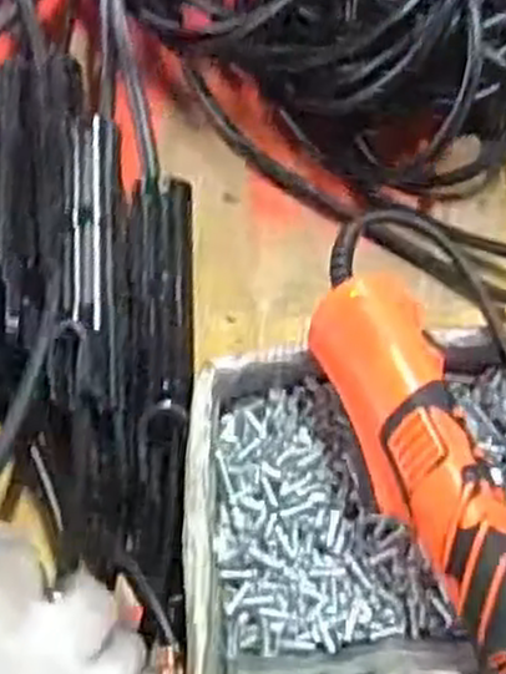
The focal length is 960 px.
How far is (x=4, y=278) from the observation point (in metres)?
0.50

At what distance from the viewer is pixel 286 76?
59.6 cm

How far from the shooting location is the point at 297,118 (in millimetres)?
598

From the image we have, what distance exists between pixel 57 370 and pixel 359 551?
0.533ft

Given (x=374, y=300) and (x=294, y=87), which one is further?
(x=294, y=87)

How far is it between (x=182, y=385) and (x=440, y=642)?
164 mm

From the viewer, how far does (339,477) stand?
18.05 inches

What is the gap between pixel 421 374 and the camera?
413 millimetres

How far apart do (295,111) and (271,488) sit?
0.835 ft

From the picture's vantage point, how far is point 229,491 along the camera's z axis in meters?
0.46

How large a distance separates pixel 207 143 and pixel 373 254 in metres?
0.13

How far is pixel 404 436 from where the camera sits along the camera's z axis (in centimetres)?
40.1

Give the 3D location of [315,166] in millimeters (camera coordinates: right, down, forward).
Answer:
(39, -105, 586)

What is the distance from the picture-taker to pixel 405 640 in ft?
1.36

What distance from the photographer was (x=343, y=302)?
436mm

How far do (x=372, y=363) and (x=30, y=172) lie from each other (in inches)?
9.18

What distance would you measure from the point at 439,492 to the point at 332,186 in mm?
244

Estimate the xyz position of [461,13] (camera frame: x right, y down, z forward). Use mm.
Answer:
(114, -178, 508)

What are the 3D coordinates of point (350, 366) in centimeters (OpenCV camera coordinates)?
(4.4, 1.3, 42.5)
